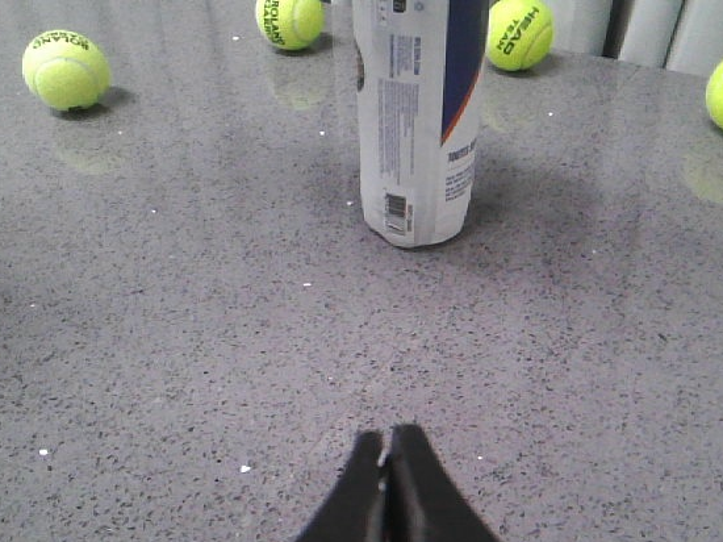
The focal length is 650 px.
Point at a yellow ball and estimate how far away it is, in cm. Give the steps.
Pixel: (65, 66)
Edges: (41, 98), (90, 41)
Apparent size = √((90 - 41)² + (98 - 41)²) = 75 px
Physical size ≈ 6.4 cm
Distance from the camera = focal length × physical size / apparent size = 650 × 6.4 / 75 = 55.5 cm
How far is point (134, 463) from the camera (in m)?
0.314
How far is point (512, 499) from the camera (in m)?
0.294
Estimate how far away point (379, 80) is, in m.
0.352
